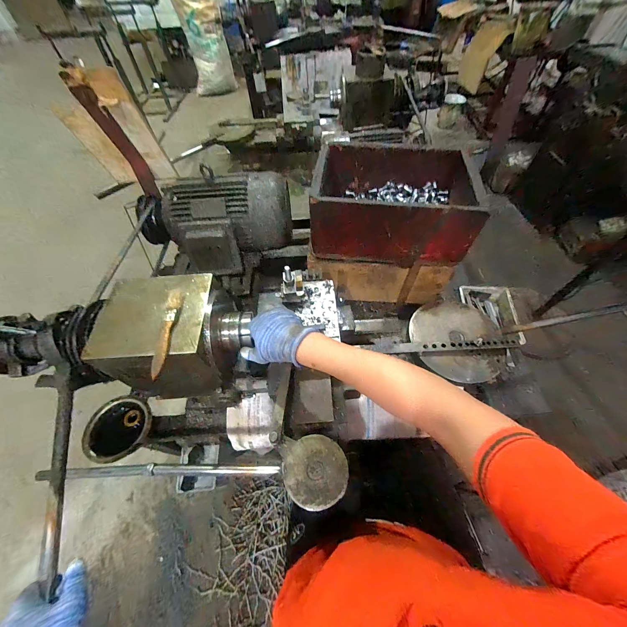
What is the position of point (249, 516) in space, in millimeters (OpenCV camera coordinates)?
(-261, 826, 1105)

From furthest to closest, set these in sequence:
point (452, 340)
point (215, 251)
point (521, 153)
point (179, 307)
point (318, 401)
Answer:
1. point (521, 153)
2. point (215, 251)
3. point (452, 340)
4. point (318, 401)
5. point (179, 307)

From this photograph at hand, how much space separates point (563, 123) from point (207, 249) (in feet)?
7.450

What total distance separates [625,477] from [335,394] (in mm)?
681

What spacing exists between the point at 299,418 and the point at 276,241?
423mm

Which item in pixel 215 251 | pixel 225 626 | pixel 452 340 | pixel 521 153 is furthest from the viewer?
pixel 521 153

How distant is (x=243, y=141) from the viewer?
1173mm

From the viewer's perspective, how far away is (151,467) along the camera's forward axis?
17.77 inches

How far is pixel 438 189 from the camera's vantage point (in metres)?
0.694

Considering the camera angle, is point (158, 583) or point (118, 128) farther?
point (158, 583)

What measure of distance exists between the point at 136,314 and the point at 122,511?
1.226m

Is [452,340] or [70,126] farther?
[70,126]

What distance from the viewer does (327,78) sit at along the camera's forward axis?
2.250 meters

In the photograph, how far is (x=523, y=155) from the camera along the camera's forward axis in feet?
7.018

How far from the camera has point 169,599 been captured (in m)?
1.005

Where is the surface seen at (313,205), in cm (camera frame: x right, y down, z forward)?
(0.0, -21.8, 55.1)

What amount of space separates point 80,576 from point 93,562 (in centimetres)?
107.7

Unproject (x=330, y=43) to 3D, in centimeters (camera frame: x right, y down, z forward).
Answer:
(13.4, -209.0, 210.0)

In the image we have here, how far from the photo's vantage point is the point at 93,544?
1.067m

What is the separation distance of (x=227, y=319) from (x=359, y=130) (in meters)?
0.837

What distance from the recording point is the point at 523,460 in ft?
0.784

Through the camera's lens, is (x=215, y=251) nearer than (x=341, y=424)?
No

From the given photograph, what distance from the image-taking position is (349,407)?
0.621 m
